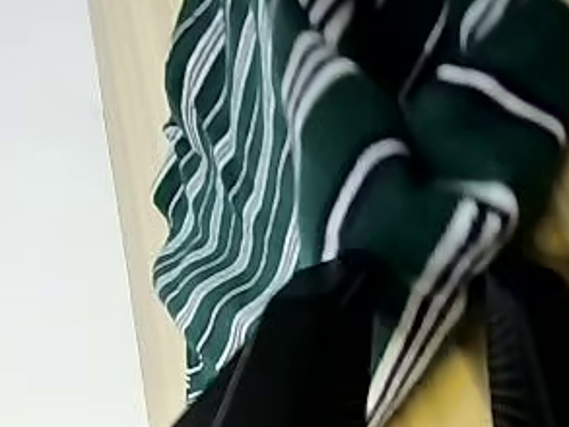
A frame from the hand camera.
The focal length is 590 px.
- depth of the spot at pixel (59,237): 28 in
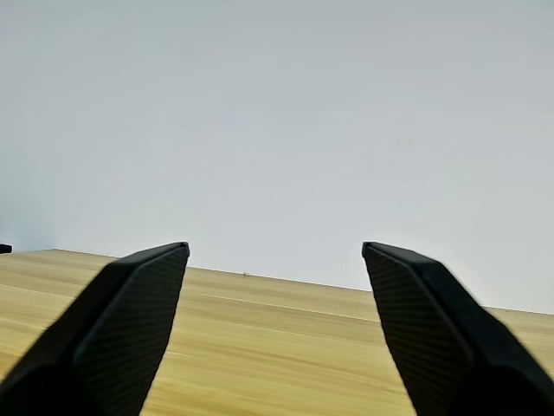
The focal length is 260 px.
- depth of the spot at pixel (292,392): 12 in
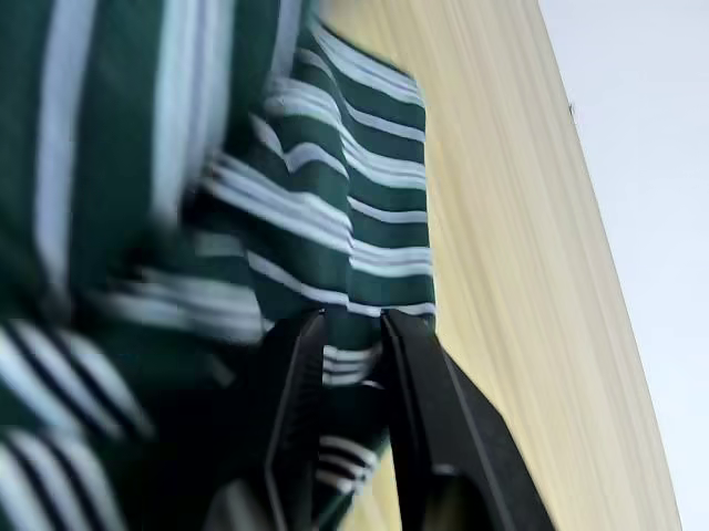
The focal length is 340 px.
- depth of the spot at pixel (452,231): 7 in
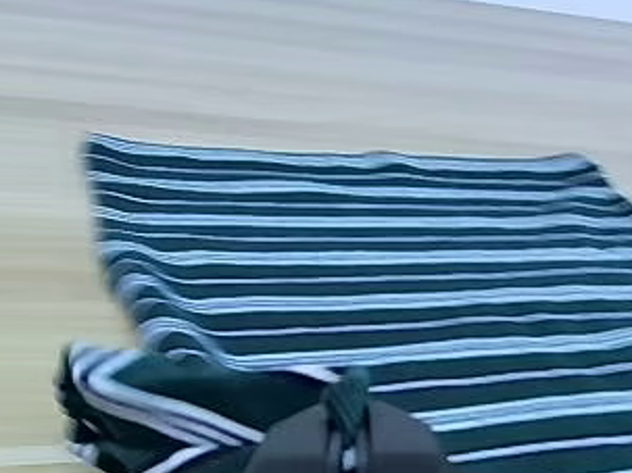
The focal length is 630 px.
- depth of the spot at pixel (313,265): 11 in
